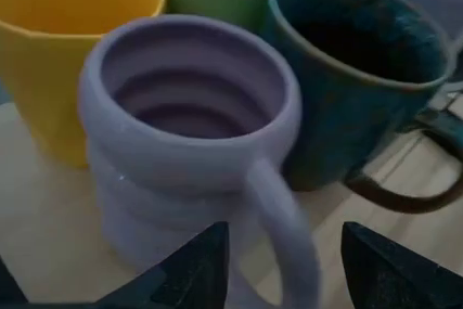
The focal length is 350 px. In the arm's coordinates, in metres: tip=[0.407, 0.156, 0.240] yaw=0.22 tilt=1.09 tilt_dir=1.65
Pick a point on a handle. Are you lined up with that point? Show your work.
Handle: pixel (279, 242)
Spot straight below the gripper: (289, 245)
Gap right in the picture ≈ -0.002 m
Gap up in the picture ≈ 0.003 m
Picture right, in the arm's axes = (cos(yaw), sin(yaw)) = (cos(0.22), sin(0.22)) = (0.976, 0.218)
Picture up, in the arm's axes = (-sin(yaw), cos(yaw)) = (-0.218, 0.976)
Move = gap right × picture right + gap up × picture up = -0.002 × (0.976, 0.218) + 0.003 × (-0.218, 0.976) = (-0.003, 0.002) m
Target = tip + move = (0.407, 0.156) + (-0.003, 0.002) = (0.404, 0.158) m
Length of the move = √((-0.003)² + 0.002²) = 0.004 m
Lined up (within 0.02 m)? 0.004 < 0.02, so yes
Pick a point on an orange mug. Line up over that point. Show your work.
Orange mug: pixel (52, 47)
Spot straight below the gripper: (289, 245)
Gap right in the picture ≈ -0.096 m
Gap up in the picture ≈ 0.074 m
Picture right, in the arm's axes = (cos(yaw), sin(yaw)) = (cos(0.22), sin(0.22)) = (0.976, 0.218)
Picture up, in the arm's axes = (-sin(yaw), cos(yaw)) = (-0.218, 0.976)
Move = gap right × picture right + gap up × picture up = -0.096 × (0.976, 0.218) + 0.074 × (-0.218, 0.976) = (-0.110, 0.051) m
Target = tip + move = (0.407, 0.156) + (-0.110, 0.051) = (0.297, 0.207) m
Length of the move = √((-0.110)² + 0.051²) = 0.121 m
Lined up to begin with (within 0.02 m)? 0.121 ≥ 0.02, so no
